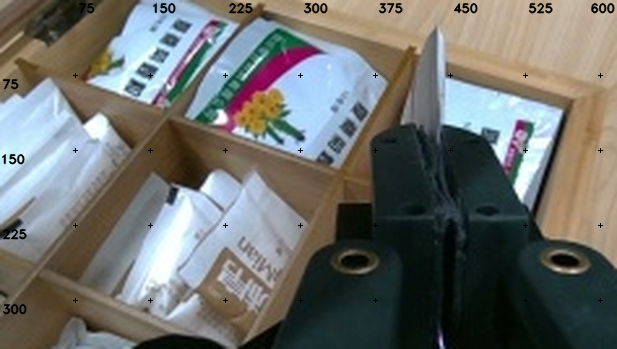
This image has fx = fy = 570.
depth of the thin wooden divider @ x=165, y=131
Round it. 0.21m.
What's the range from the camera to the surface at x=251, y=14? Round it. 0.25m.
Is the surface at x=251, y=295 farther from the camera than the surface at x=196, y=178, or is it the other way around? The surface at x=196, y=178.
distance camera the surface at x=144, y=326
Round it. 0.17m.
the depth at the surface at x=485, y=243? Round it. 0.08m.
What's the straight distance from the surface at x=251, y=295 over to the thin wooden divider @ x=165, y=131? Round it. 0.07m.
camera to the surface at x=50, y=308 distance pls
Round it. 0.18m.
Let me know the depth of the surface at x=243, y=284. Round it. 0.19m.
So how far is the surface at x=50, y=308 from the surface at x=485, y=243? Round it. 0.15m.
